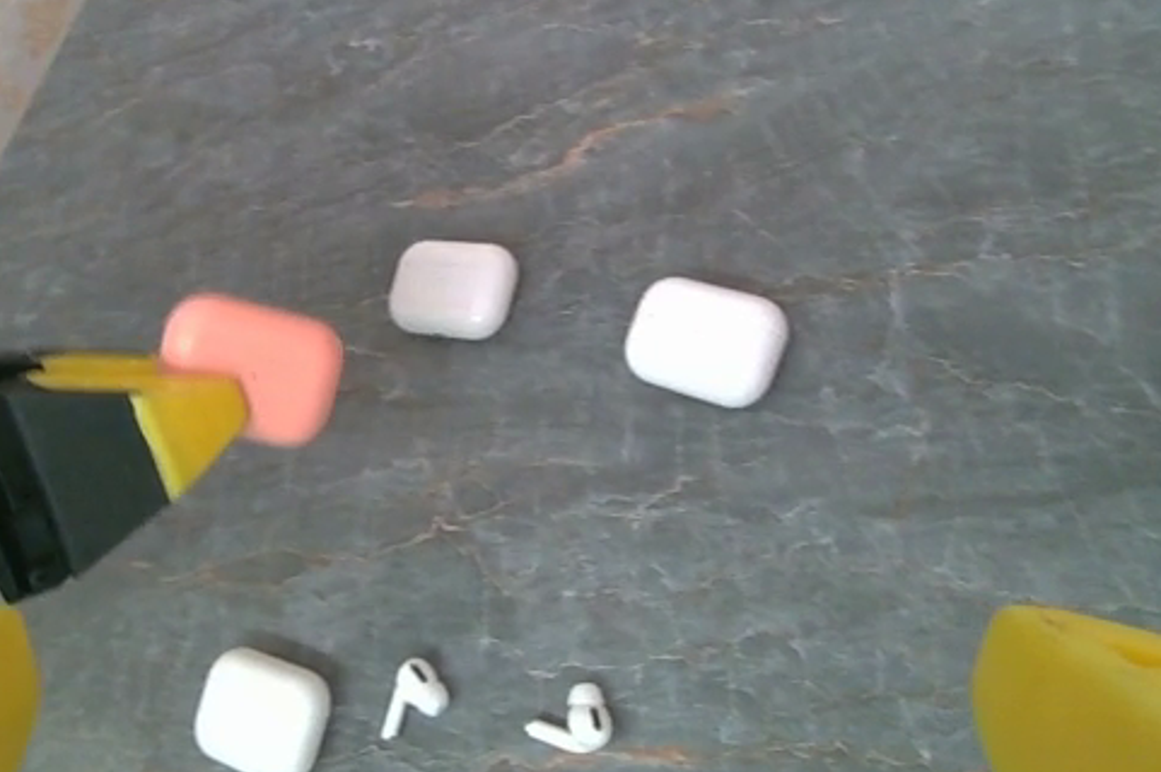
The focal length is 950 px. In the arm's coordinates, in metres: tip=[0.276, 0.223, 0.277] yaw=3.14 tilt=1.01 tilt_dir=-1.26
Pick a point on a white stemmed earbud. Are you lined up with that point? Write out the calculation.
White stemmed earbud: pixel (590, 724)
Where the gripper would land if lowered straight down: (859, 739)
Gap right in the image ≈ -0.088 m
Gap up in the image ≈ 0.006 m
Image right, in the arm's axes = (cos(yaw), sin(yaw)) = (cos(3.14), sin(3.14)) = (-1.000, 0.002)
Image up, in the arm's axes = (-sin(yaw), cos(yaw)) = (-0.002, -1.000)
Move = gap right × image right + gap up × image up = -0.088 × (-1.000, 0.002) + 0.006 × (-0.002, -1.000) = (0.088, -0.006) m
Target = tip + move = (0.276, 0.223) + (0.088, -0.006) = (0.364, 0.217) m
Distance to move = √(0.088² + (-0.006)²) = 0.088 m
Lined up (within 0.02 m)? 0.088 ≥ 0.02, so no
